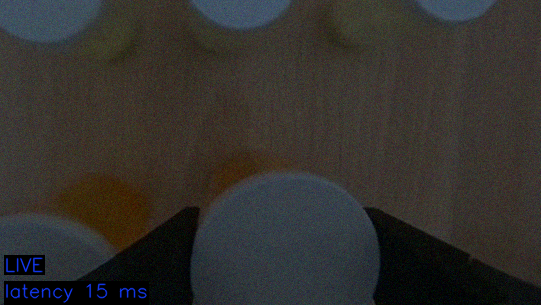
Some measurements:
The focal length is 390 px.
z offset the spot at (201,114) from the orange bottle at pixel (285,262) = 5.5 cm
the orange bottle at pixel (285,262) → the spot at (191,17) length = 6.3 cm
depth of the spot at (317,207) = 9.2 cm
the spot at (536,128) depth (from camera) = 22.7 cm
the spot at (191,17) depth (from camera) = 9.3 cm
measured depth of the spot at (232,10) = 8.4 cm
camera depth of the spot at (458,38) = 16.1 cm
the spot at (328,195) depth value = 9.2 cm
